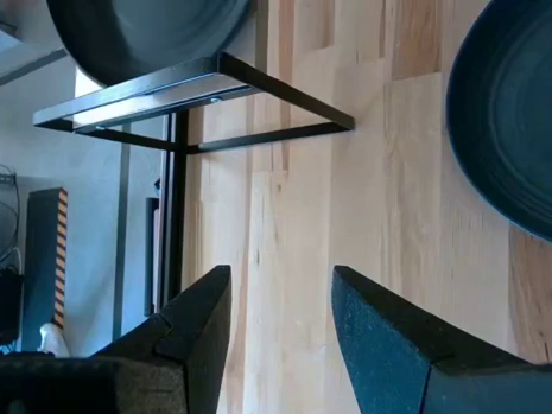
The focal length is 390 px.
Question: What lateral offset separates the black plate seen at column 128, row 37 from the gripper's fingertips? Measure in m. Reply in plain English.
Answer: The horizontal offset in the image from the tool tip to the black plate seen at column 128, row 37 is 0.103 m to the left.

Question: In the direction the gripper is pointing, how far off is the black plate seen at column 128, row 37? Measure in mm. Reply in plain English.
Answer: Looking down the gripper's axis, the fingertips are behind the black plate seen at column 128, row 37 by 218 mm.

